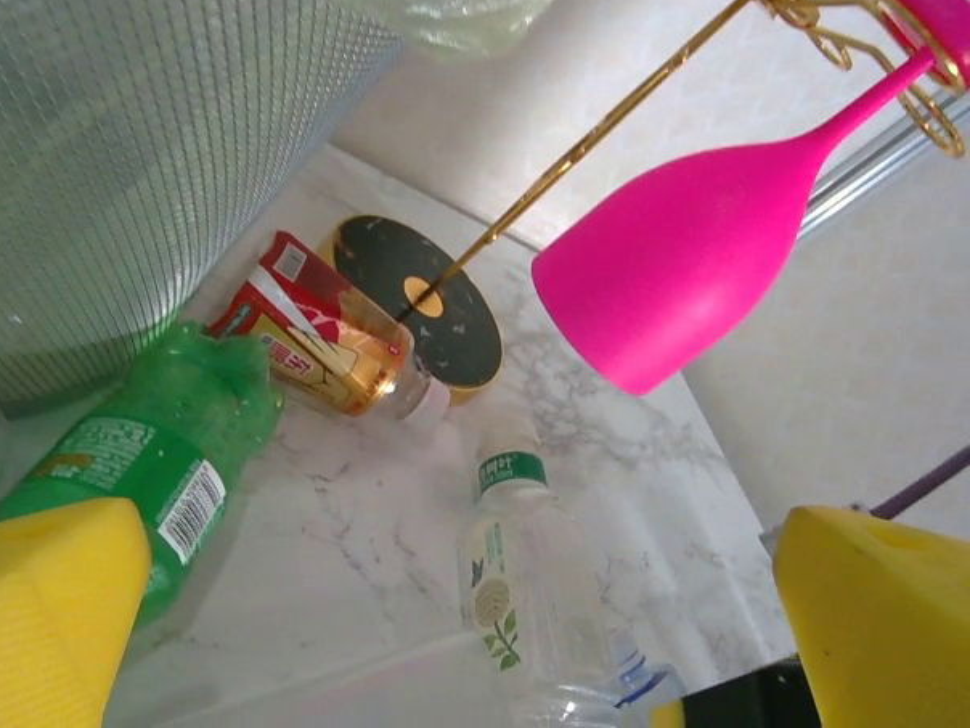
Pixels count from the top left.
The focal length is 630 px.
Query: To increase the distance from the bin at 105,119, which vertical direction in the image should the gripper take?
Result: down
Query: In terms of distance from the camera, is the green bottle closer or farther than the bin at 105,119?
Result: farther
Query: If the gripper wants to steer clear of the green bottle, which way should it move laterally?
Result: right
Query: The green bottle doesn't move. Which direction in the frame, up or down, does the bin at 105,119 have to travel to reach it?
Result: down
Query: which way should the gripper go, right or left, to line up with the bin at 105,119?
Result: left
